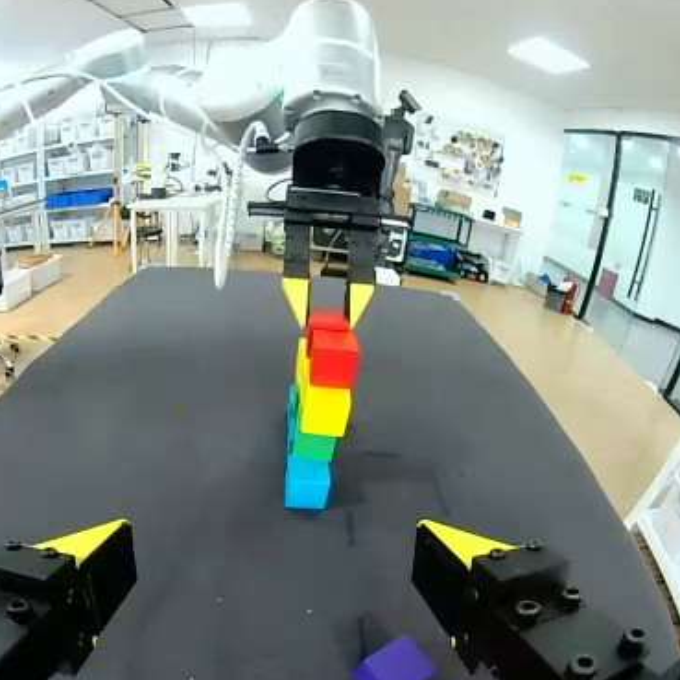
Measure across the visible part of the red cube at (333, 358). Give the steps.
Physical size ≈ 3.2 cm
Endpoints: (310, 358), (358, 358)
Size in the image = 358 − 310 = 48 px
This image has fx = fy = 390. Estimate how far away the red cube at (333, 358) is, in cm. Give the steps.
Depth = focal length × physical size / size in the image = 390 × 3.2 / 48 = 26.0 cm
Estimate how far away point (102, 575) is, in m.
0.079
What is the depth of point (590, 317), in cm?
355.9
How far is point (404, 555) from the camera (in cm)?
25.6
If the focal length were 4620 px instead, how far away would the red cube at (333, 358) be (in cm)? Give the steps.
Depth = focal length × physical size / size in the image = 4620 × 3.2 / 48 = 308.0 cm
